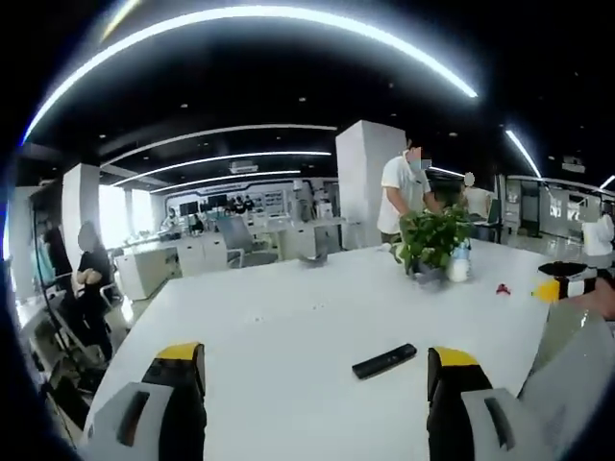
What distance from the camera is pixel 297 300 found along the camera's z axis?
68.7 cm

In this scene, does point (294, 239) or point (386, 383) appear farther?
point (294, 239)

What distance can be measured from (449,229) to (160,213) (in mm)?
5482

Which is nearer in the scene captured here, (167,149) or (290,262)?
(290,262)

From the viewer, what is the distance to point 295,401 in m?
0.28

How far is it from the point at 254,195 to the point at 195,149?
5.992ft

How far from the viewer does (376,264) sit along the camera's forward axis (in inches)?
38.77

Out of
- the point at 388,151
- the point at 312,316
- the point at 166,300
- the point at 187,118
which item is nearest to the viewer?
the point at 312,316

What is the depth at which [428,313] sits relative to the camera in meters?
0.51

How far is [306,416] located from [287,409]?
0.04 meters

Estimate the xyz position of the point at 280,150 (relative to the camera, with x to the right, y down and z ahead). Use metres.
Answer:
(-0.737, -1.857, 3.609)

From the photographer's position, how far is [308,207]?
3073 millimetres

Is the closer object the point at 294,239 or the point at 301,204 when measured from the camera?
the point at 294,239

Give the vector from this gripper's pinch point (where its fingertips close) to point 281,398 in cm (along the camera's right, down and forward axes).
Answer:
(-6.5, 23.0, 16.7)

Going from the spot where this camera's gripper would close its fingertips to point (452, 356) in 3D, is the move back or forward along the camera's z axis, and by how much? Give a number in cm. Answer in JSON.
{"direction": "back", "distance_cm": 4.5}

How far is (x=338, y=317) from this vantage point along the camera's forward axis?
561mm

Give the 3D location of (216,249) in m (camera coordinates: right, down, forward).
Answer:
(-1.193, 0.046, 2.185)

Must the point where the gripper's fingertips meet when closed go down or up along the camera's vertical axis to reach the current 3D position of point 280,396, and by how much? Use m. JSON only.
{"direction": "down", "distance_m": 0.229}

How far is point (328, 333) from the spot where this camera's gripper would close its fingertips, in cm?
40.7

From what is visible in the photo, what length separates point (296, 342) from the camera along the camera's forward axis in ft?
1.51

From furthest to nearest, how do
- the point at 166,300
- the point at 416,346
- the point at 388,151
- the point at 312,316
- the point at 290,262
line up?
1. the point at 388,151
2. the point at 290,262
3. the point at 166,300
4. the point at 312,316
5. the point at 416,346

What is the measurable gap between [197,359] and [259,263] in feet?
6.71

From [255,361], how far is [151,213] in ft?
16.82

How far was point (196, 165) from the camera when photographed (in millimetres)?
3625

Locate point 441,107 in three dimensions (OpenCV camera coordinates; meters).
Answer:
(1.734, -1.940, 1.947)

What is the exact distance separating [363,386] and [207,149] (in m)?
3.90

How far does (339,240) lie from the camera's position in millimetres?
3347
